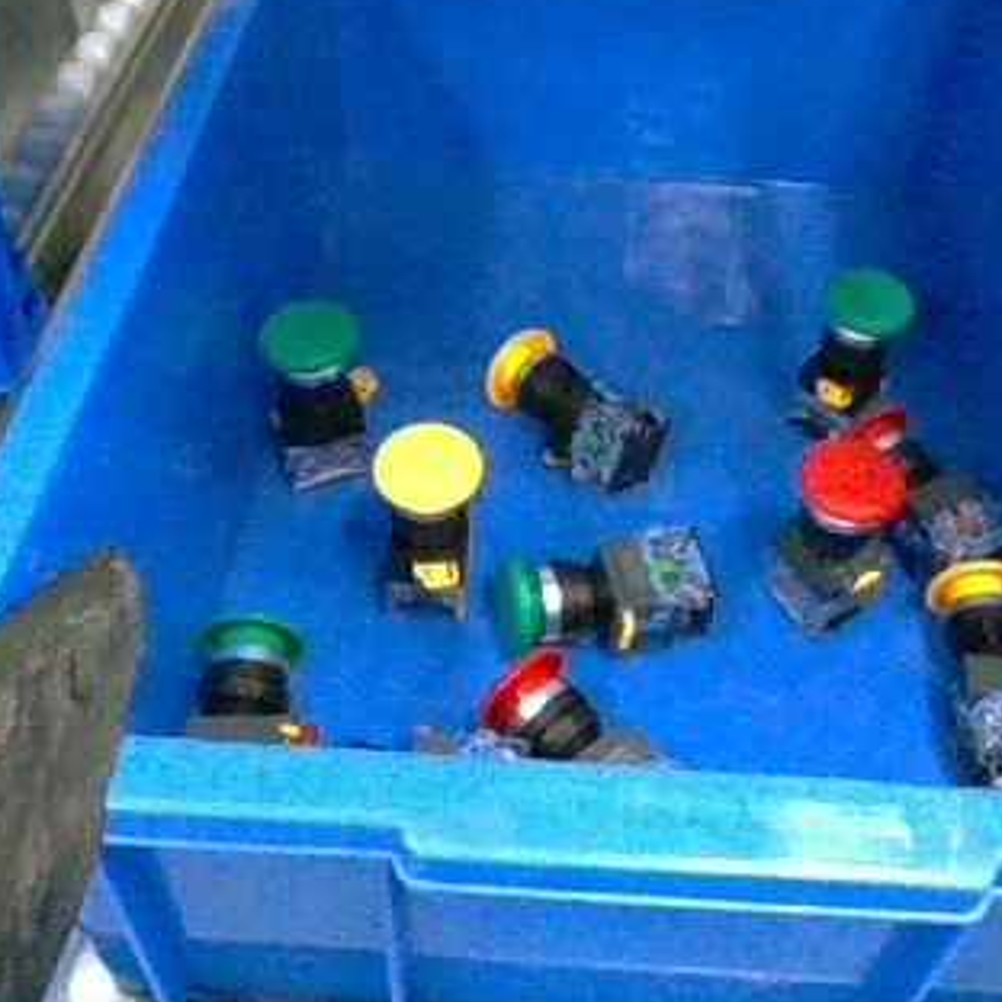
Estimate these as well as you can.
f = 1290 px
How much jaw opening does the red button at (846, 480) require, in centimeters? ~4.1 cm
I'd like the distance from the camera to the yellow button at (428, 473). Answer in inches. ~18.3 in
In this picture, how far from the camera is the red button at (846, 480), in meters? ~0.470 m
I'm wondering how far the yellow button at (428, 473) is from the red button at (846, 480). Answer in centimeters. ~15.2 cm
